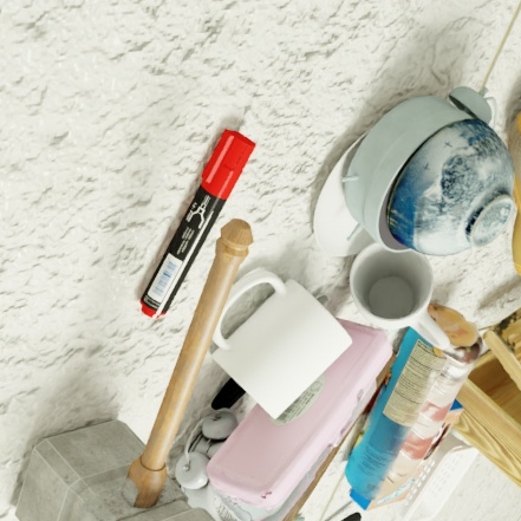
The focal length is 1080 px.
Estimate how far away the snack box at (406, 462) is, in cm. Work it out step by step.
Edge pixels: (457, 402), (373, 508)
Actual size across the view: about 16.1 cm
Size in pixels = sqrt((457 - 373)^2 + (508 - 402)^2) = 135 px
Distance = focal length * actual size / size in pixels = 1080 * 16.1 / 135 = 128.8 cm
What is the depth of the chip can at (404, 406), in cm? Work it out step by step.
Edge pixels: (458, 312), (362, 508)
Actual size across the view: about 23.3 cm
Size in pixels = sqrt((458 - 362)^2 + (508 - 312)^2) = 218 px
Distance = focal length * actual size / size in pixels = 1080 * 23.3 / 218 = 115.4 cm
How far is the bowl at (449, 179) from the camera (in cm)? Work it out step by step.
Edge pixels: (449, 124), (449, 255)
Actual size across the view: about 10.2 cm
Size in pixels = 255 - 124 = 131 px
Distance = focal length * actual size / size in pixels = 1080 * 10.2 / 131 = 84.1 cm
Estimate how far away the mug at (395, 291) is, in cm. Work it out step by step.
Edge pixels: (356, 256), (453, 348)
Actual size across the view: about 11.8 cm
Size in pixels = sqrt((453 - 356)^2 + (348 - 256)^2) = 134 px
Distance = focal length * actual size / size in pixels = 1080 * 11.8 / 134 = 95.1 cm
